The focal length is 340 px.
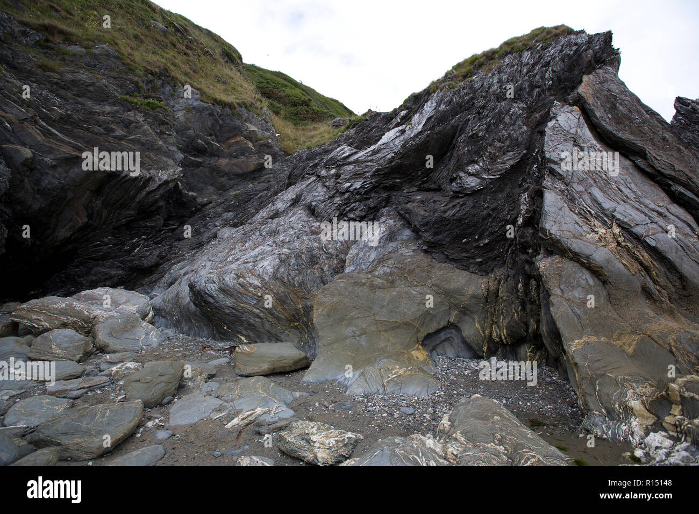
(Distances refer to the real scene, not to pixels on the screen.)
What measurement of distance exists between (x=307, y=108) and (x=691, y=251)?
36528 millimetres

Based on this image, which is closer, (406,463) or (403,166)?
(406,463)

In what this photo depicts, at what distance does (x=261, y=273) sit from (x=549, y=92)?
489 inches

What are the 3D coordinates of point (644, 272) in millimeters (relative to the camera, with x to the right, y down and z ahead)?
(6973, 374, 7914)

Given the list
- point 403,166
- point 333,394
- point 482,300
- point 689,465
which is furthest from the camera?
point 403,166

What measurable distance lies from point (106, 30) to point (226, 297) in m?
21.7

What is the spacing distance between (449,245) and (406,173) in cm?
438

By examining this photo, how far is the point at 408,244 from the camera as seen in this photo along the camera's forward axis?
12.8 m

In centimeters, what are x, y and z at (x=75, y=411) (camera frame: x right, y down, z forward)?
(-567, 320, 694)

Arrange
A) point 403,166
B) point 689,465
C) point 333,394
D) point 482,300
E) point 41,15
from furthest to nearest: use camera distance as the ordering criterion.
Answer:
1. point 41,15
2. point 403,166
3. point 482,300
4. point 333,394
5. point 689,465

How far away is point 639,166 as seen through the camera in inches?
377

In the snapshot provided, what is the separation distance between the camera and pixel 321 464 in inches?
223

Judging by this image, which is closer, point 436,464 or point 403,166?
point 436,464

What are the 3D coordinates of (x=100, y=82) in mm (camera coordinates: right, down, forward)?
(-13390, -9374, 18016)

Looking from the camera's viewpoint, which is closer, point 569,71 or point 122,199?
point 569,71

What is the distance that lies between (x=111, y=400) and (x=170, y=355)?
3533 millimetres

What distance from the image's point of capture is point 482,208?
1184 cm

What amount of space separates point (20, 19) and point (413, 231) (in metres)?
23.6

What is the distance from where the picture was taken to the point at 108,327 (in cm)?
1242

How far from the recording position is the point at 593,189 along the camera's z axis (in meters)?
9.30

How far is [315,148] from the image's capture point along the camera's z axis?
20.5 meters

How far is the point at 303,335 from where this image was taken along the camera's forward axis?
12.4 metres

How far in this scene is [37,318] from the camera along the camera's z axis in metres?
12.7
